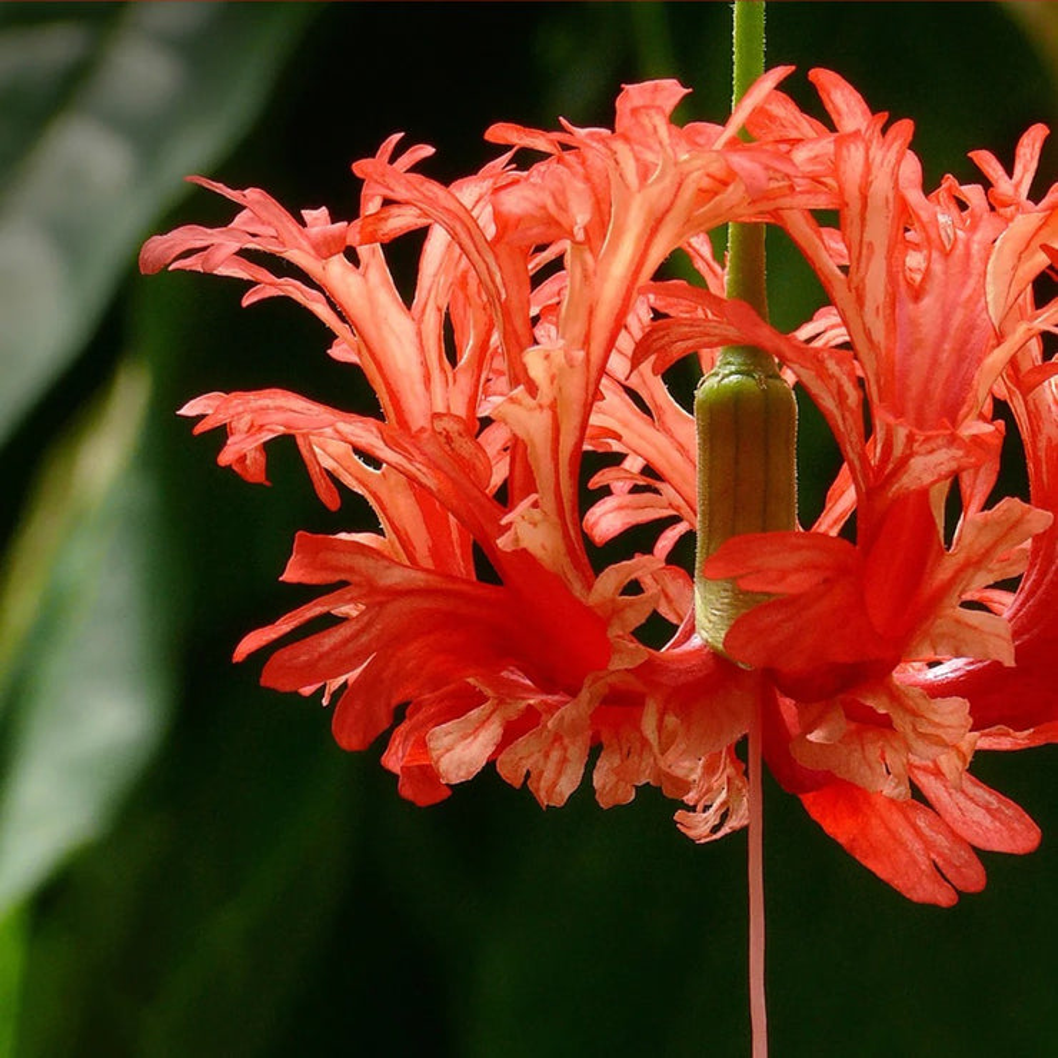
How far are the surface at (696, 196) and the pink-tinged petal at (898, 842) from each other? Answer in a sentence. My estimate is 4.3cm.
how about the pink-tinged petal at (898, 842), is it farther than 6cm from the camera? Yes.
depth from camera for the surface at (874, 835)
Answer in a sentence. Its depth is about 14.2cm.
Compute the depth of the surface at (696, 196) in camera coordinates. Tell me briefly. Roughly 12.1cm.
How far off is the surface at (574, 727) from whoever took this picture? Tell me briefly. About 12.4cm.
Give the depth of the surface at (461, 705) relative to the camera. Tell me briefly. About 13.3cm from the camera.
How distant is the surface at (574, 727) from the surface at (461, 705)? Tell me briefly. Just about 1.1cm.
